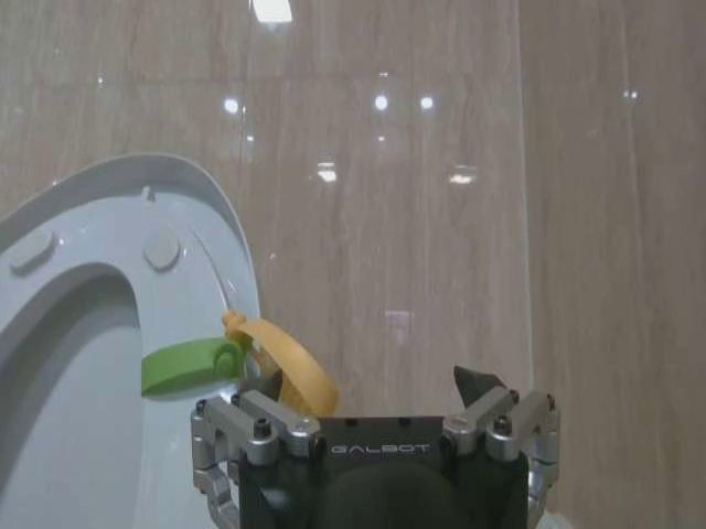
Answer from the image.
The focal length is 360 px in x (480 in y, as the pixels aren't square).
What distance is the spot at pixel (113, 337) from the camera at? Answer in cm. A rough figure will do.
33 centimetres

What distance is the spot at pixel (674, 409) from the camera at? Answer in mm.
287 millimetres

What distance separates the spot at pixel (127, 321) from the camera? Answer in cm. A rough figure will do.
33 centimetres

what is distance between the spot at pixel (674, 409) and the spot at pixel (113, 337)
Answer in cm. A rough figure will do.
49 centimetres

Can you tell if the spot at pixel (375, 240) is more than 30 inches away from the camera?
no

